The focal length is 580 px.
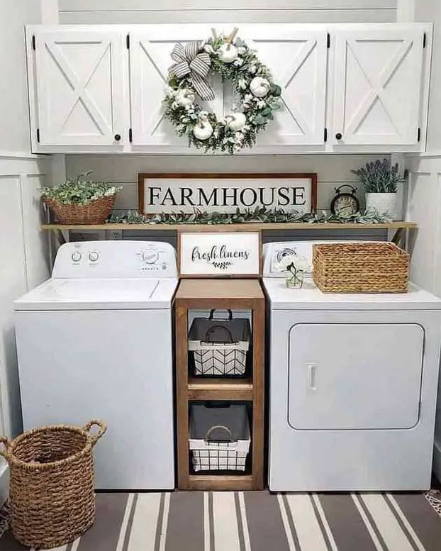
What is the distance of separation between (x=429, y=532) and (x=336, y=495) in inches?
15.6

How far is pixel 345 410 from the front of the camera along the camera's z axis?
239 centimetres

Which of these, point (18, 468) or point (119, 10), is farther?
point (119, 10)

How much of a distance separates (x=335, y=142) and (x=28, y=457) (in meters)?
1.93

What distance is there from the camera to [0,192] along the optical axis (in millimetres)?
2362

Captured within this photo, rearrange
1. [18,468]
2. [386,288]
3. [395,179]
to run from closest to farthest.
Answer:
[18,468] < [386,288] < [395,179]

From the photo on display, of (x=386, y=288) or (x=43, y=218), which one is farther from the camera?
(x=43, y=218)

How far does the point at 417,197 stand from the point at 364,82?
634mm

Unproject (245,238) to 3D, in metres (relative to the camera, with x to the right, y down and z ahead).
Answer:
(0.12, -0.18, 2.80)

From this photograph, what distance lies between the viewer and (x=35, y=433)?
2.34 metres

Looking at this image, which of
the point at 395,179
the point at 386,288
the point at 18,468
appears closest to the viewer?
the point at 18,468

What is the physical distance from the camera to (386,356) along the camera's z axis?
2363 millimetres

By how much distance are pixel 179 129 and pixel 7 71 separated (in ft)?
2.53

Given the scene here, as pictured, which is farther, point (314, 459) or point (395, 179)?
point (395, 179)

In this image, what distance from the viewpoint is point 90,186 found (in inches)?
111

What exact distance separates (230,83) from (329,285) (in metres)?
1.04

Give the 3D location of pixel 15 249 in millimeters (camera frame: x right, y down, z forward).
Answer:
(-905, -113, 2539)

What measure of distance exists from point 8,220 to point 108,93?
76cm

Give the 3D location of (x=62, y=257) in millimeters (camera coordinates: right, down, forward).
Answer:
(-774, -87, 2817)

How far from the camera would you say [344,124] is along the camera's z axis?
2.69 metres

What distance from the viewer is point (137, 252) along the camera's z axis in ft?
9.20

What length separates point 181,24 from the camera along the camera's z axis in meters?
2.73

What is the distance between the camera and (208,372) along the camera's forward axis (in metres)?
2.53
